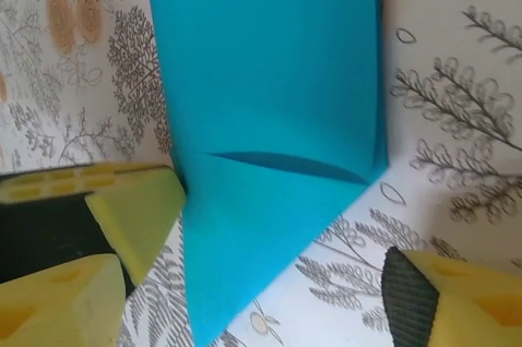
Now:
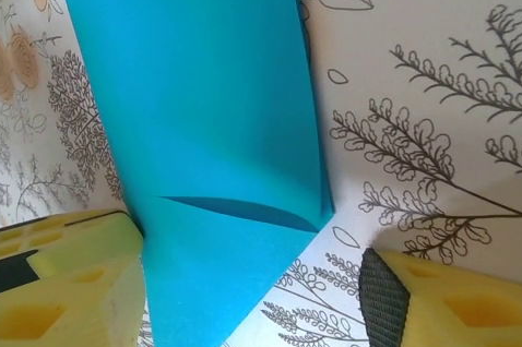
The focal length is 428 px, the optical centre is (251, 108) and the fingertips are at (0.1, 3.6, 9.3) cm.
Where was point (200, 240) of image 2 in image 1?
[244, 195]
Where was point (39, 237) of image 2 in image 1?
[92, 180]
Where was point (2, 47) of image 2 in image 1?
[68, 2]
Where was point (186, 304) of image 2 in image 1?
[219, 264]
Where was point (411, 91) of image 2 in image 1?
[478, 51]
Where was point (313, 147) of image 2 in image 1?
[373, 103]
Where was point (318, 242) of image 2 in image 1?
[364, 198]
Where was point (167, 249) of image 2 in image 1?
[209, 205]
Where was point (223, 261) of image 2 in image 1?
[264, 214]
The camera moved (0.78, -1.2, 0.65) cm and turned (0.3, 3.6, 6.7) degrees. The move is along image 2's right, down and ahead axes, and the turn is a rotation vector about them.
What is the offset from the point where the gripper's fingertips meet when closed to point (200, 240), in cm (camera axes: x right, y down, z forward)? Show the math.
Same point in image 1: (244, 195)
Lens distortion: small
With the camera's turn undone = (244, 195) rotated by (-0.3, -3.6, -6.7) degrees = (227, 199)
Disparity in y = 199 - 240 = -41 px
Pixels from centre = 199 - 108 = 91 px
Depth = (focal length · move down - pixels from centre · move ahead) / disparity = (428 · (-1.2) - 91 · 0.65) / (-41) = (-513.6 - 59.15) / (-41) = -572.75 / (-41) = 14.0 cm
Right of the camera = (x - centre x) · depth / focal length = (200 - 251) · 14.0 / 428 = -1.7 cm
Down from the camera = (y - centre y) · depth / focal length = (240 - 108) · 14.0 / 428 = 4.3 cm
From the fingertips = (right, down, depth) - fingertips = (-1.7, 4.3, 14.0) - (0.1, 3.6, 9.3) = (-1.8, 0.7, 4.7) cm
Between the fingers? no
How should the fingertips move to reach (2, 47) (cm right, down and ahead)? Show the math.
Same point in image 1: (68, 2)
Lens distortion: small
With the camera's turn undone = (68, 2) rotated by (-0.3, -3.6, -6.7) degrees = (24, 25)
Disparity in x = 24 - 2 = 22 px
Pixels from centre = 24 - 251 = -227 px
Depth = (focal length · move right - pixels from centre · move ahead) / disparity = (428 · 0.78 - (-227) · 0.65) / 22 = (333.84 - (-147.55)) / 22 = 481.39 / 22 = 21.9 cm
Right of the camera ≈ -12.9 cm
Down from the camera ≈ -3.2 cm
From the fingertips = (right, down, depth) - fingertips = (-12.9, -3.2, 21.9) - (0.1, 3.6, 9.3) = (-13.0, -6.8, 12.6) cm
Between the fingers? no
